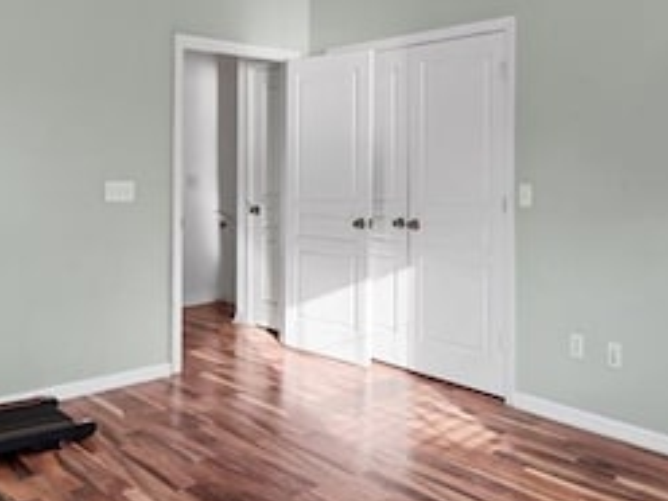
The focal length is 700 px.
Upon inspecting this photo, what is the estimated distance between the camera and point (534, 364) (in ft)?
12.2

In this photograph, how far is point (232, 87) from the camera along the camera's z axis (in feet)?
21.3

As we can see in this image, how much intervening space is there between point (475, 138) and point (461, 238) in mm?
594

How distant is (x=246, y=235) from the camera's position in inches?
229

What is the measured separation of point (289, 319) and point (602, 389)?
2382mm

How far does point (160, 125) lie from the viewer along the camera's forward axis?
4382 mm

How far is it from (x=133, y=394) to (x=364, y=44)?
2533mm

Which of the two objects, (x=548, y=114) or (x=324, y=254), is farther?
(x=324, y=254)

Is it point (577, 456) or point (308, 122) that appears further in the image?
point (308, 122)

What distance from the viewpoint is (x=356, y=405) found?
395cm

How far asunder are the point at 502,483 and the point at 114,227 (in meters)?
2.62

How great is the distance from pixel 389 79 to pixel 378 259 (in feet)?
3.82

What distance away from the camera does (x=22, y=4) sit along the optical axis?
3859 mm

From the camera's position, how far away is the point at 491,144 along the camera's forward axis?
151 inches

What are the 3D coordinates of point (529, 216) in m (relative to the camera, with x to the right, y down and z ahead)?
(1.06, -0.19, 3.65)

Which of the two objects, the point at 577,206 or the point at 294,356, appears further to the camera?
the point at 294,356

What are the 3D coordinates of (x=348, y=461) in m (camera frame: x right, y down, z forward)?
(0.10, 0.90, 3.24)

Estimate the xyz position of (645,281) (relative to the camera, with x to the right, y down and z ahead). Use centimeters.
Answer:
(147, 14, 315)

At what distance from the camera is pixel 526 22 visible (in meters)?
3.54

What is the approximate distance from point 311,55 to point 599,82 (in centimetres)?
233

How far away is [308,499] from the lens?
9.55ft
